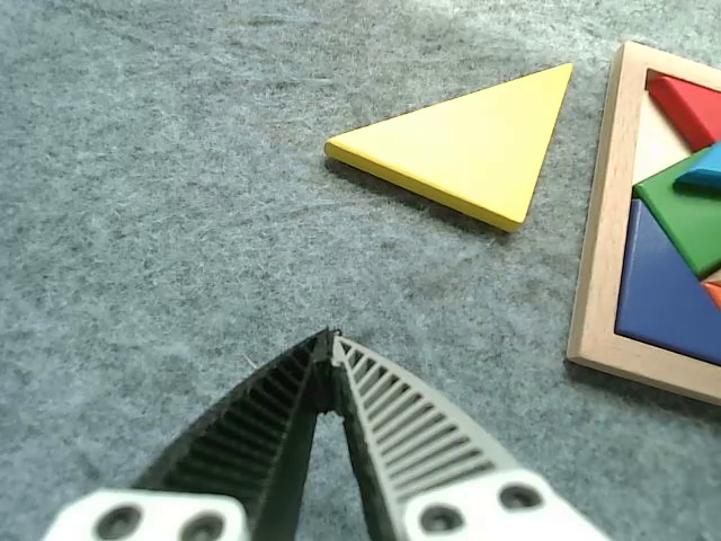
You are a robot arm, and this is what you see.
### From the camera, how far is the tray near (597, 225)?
0.165 metres

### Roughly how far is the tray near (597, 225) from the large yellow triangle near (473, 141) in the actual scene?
0.048 metres

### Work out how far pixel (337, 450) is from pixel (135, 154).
0.111 metres

